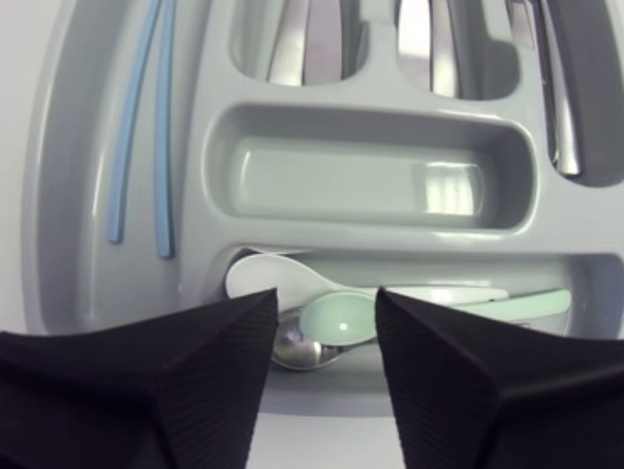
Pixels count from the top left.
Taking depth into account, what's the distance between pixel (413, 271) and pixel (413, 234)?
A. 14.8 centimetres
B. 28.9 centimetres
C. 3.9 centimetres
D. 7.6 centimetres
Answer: C
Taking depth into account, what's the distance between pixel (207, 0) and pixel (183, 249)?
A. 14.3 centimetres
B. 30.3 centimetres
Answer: A
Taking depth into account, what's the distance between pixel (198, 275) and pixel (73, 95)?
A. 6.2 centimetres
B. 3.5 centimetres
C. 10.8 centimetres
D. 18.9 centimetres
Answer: C
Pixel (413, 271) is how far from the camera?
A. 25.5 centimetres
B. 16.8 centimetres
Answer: B
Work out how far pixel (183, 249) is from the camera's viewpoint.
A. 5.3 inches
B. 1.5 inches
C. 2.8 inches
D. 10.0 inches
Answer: A
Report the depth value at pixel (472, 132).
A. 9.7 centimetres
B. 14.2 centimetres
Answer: B
